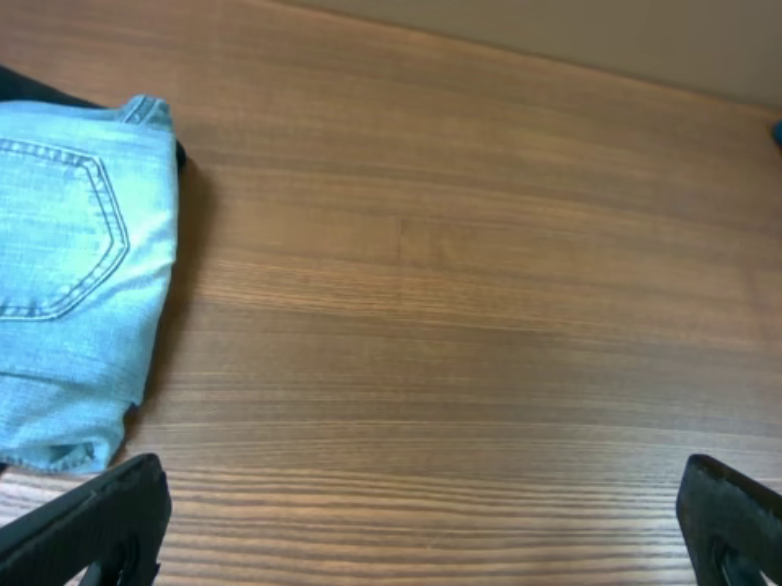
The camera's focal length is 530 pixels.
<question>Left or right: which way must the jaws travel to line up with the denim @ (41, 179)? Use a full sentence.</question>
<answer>Compared with the jaws, the denim @ (41, 179) is off to the left.</answer>
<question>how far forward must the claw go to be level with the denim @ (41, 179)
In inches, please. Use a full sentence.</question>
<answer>The fingertips would draw level with the denim @ (41, 179) after a forward move of 10.3 inches.</answer>
